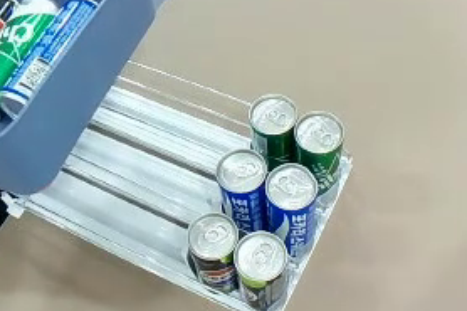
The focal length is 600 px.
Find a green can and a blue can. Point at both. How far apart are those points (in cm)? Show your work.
Green can: pixel (320, 133), depth ≈ 61.1 cm
Blue can: pixel (242, 170), depth ≈ 60.3 cm
Gap in the image plane ≈ 8.9 cm
Depth gap = 61.1 - 60.3 = 0.8 cm
Distance = √(gap in the image plane² + depth gap²) = √(8.9² + 0.8²) = 8.9 cm
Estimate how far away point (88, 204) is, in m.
0.77
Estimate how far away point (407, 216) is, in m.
0.70
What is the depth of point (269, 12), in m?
0.89
